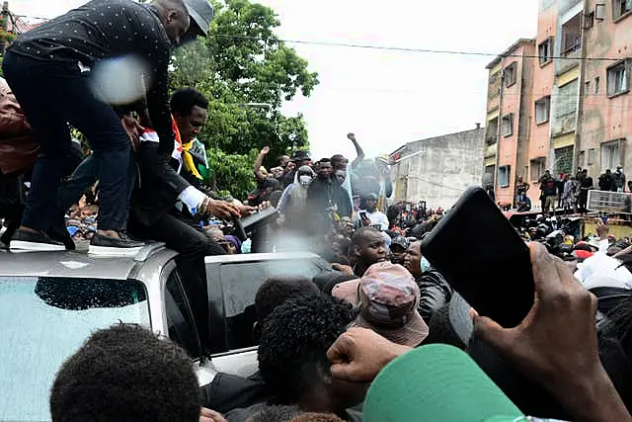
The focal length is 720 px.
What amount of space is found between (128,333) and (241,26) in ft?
96.7

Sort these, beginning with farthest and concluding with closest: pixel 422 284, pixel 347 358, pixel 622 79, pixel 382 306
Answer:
1. pixel 622 79
2. pixel 422 284
3. pixel 382 306
4. pixel 347 358

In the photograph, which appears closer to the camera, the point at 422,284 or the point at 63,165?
the point at 63,165

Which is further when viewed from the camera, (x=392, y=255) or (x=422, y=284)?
(x=392, y=255)

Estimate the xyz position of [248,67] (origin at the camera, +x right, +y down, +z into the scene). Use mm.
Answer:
(-2764, -5850, 29531)

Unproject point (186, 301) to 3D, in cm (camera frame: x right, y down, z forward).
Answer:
(-64, 45, 359)

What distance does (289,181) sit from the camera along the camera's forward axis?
1024 centimetres

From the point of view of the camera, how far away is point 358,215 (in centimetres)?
998

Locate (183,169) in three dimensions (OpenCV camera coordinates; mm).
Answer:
(-849, -265, 4621)

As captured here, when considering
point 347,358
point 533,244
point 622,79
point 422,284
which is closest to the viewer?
point 533,244

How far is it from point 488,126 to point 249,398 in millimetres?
46024

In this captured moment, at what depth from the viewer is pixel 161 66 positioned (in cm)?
356

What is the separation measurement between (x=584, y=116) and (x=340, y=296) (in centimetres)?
3108

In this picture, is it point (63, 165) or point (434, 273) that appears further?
point (434, 273)

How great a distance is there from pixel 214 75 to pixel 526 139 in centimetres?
2053

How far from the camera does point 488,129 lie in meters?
46.8

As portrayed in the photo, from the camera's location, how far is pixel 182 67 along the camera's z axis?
19.8 metres

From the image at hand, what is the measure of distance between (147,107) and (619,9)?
98.6 ft

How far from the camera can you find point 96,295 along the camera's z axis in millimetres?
2717

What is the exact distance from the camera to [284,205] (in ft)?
28.6

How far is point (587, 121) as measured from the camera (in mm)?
31797

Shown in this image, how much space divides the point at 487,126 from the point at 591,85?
15.3 meters

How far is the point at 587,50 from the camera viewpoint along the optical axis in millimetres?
32156
